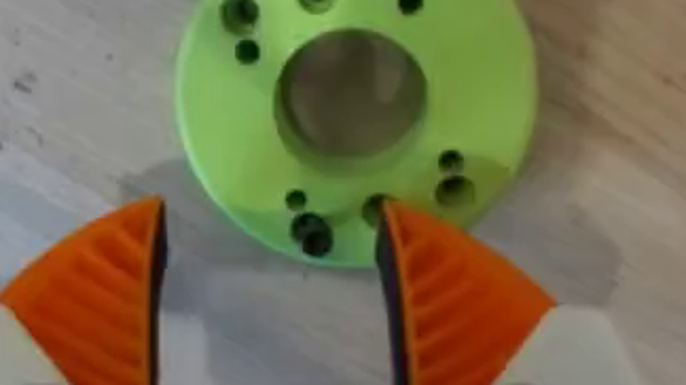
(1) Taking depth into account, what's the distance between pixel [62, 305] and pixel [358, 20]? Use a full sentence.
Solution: The segment joining pixel [62, 305] and pixel [358, 20] has a length of 3.7 inches.
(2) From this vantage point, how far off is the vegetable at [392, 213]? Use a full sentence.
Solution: No vegetable in view, so I can't say.
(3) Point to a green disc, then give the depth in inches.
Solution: [356, 79], 8.2 inches
